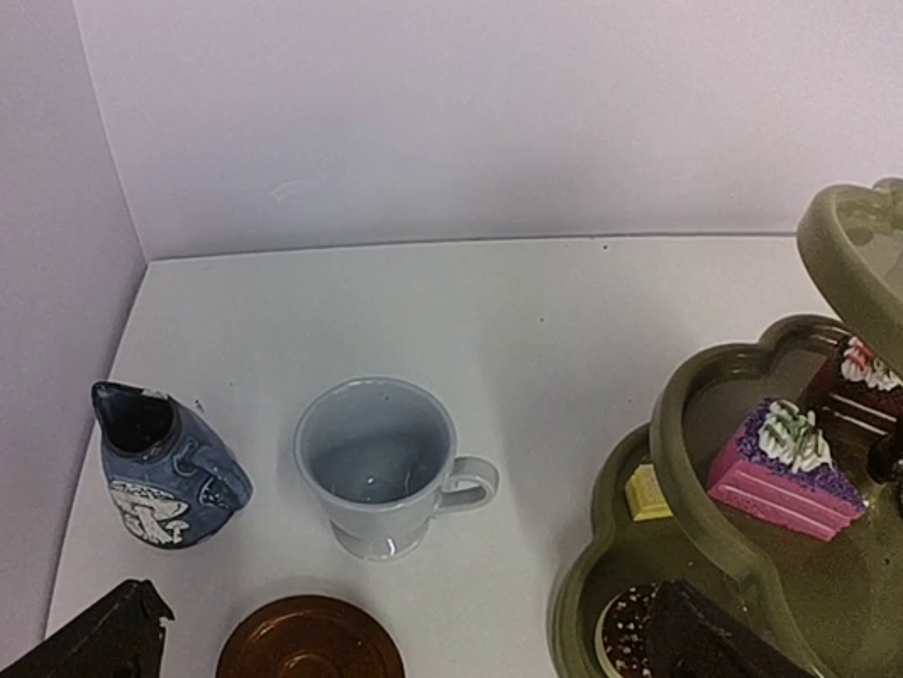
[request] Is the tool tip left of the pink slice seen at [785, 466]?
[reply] Yep.
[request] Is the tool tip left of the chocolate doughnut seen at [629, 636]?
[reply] Yep.
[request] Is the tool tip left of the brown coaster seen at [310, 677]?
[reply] Nope.
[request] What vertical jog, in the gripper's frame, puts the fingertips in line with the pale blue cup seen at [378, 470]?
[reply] 150 millimeters down.
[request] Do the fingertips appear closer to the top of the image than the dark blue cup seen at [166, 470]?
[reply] Nope.
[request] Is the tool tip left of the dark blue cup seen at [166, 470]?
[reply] Nope.
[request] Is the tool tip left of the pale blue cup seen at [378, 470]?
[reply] Nope.
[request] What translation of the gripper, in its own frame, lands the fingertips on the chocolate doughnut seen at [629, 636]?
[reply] 124 millimeters right, 189 millimeters down, 114 millimeters forward.
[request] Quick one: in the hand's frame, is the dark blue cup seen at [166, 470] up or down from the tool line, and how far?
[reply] 124 millimeters down.
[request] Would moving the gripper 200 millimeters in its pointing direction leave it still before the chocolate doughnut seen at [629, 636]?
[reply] Nope.
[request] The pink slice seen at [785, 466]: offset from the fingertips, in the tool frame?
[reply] 154 millimeters right, 49 millimeters down, 93 millimeters forward.
